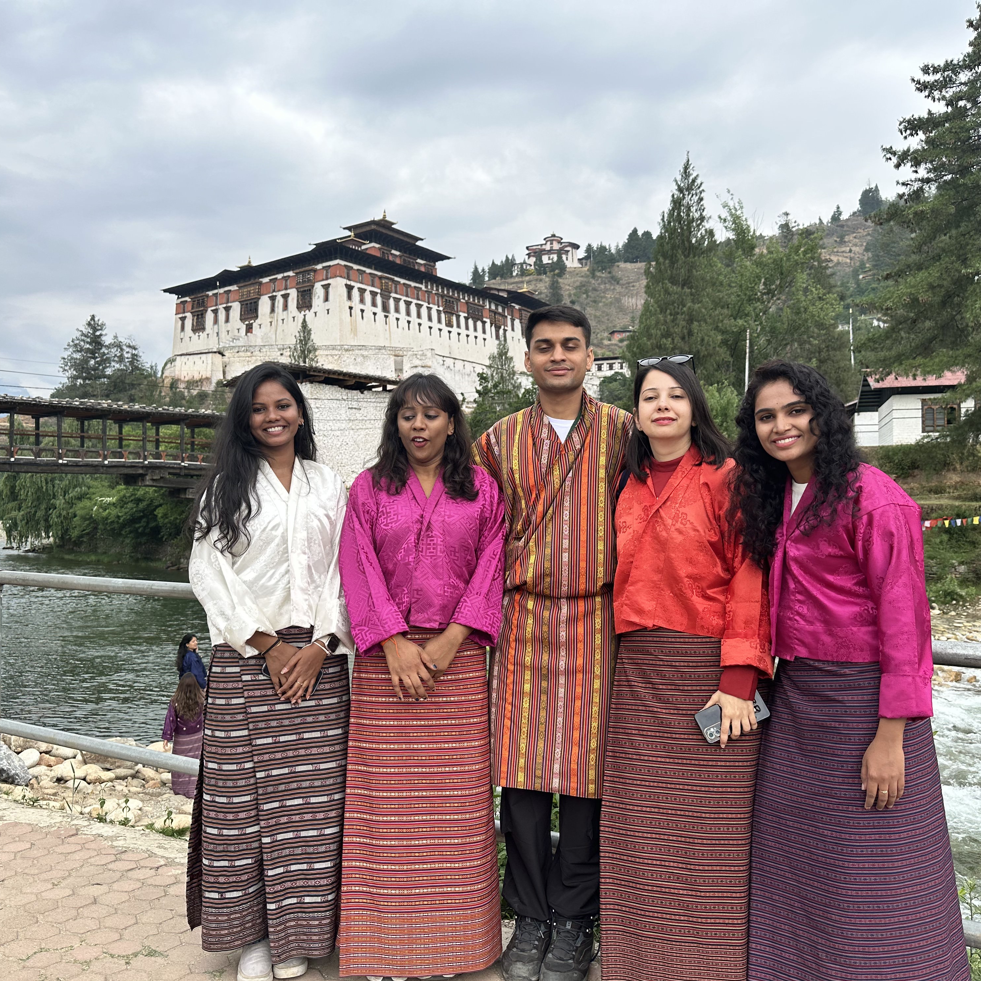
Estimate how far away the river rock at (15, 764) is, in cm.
615.2
